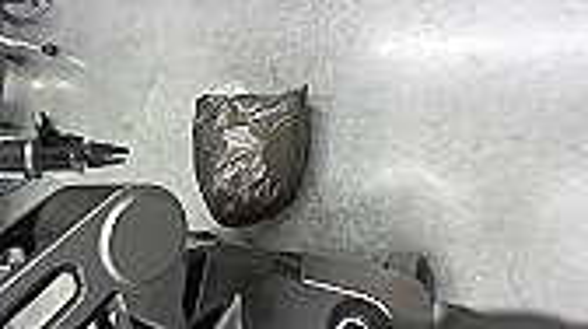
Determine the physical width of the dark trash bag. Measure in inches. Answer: 9.9
